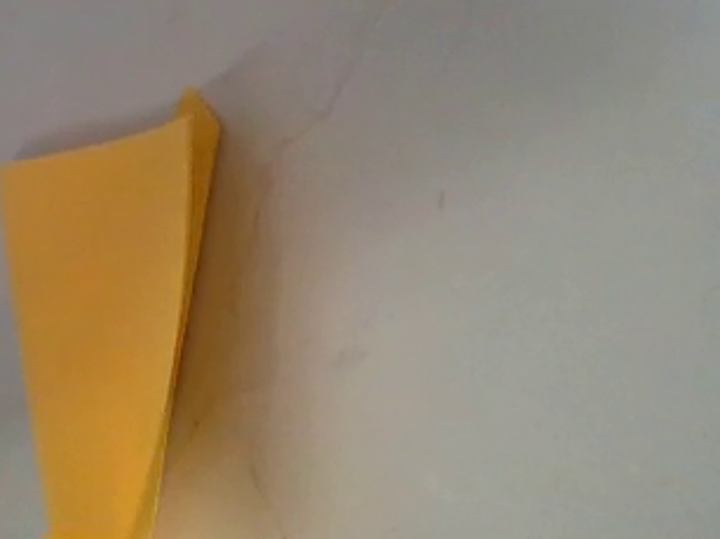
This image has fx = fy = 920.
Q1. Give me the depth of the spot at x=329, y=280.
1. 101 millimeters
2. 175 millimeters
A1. 2

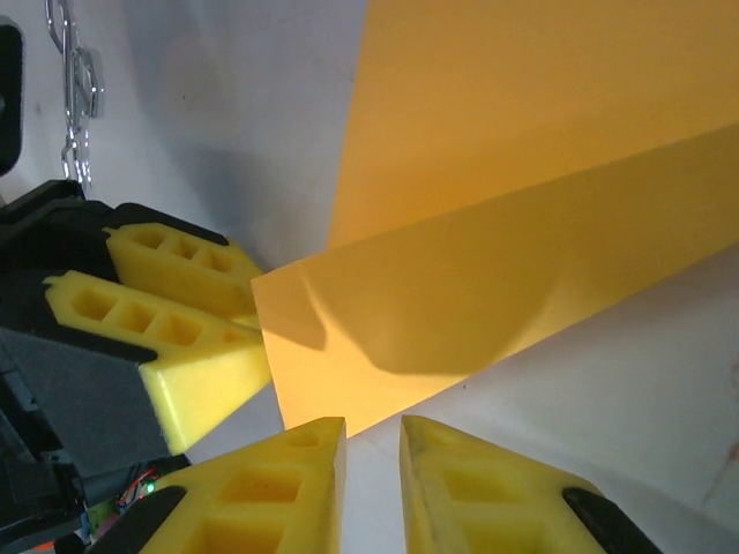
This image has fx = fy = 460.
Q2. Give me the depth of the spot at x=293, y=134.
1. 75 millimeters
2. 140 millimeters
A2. 2

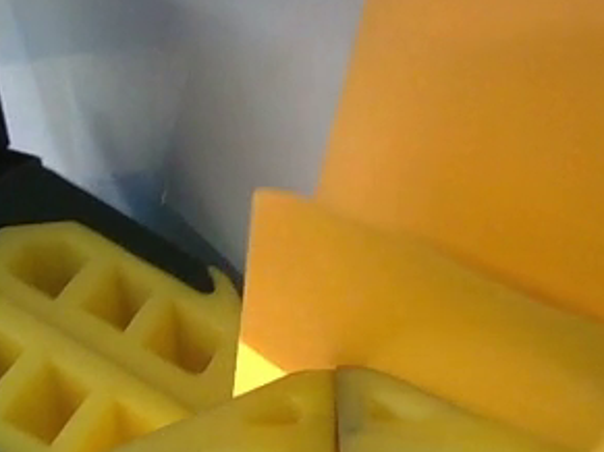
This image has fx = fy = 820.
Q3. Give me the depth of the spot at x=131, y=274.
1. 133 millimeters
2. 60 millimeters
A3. 1

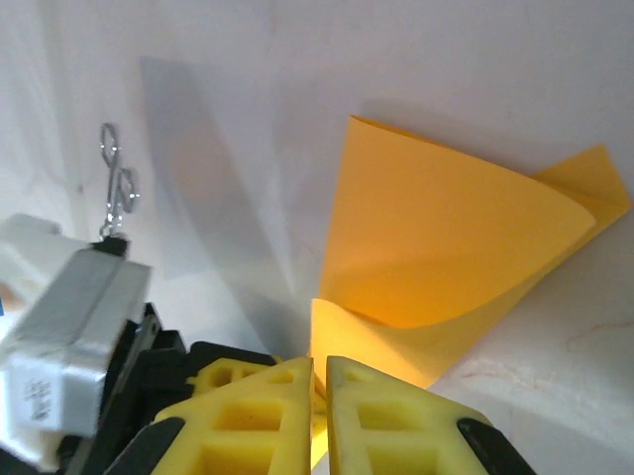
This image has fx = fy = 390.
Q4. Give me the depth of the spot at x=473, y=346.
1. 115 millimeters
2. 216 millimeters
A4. 1

